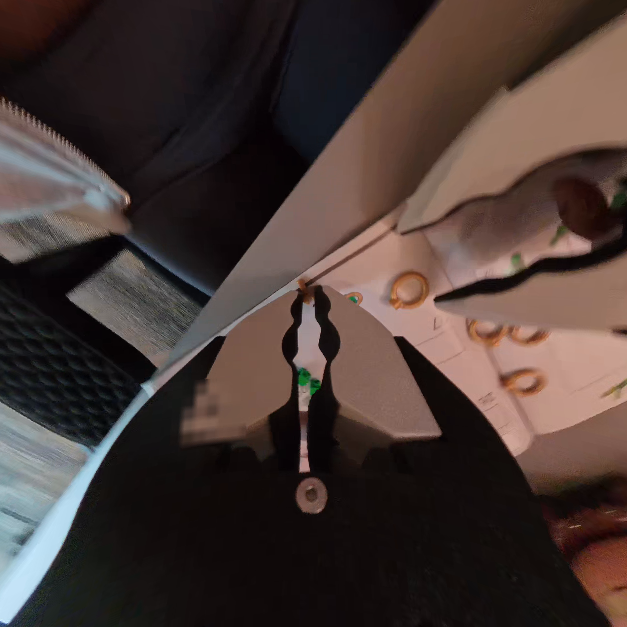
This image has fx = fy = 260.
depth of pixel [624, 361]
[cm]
~15.0 centimetres
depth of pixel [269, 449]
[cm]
~7.3 centimetres
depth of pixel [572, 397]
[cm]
~16.1 centimetres
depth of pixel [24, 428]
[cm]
~118.0 centimetres
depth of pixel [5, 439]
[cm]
~121.0 centimetres
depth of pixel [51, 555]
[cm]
~26.4 centimetres
